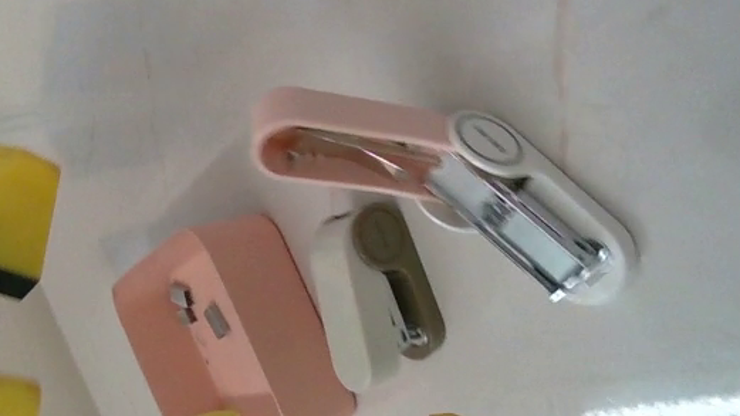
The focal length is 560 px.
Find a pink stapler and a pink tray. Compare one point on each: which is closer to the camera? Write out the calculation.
Pink stapler: at (476, 176), depth ≈ 15.6 cm
Pink tray: at (267, 371), depth ≈ 24.8 cm
Compare the depths: 15.6 < 24.8
Closer: pink stapler
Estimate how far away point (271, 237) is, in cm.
27.6
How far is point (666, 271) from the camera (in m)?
0.147
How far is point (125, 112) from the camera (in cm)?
37.8
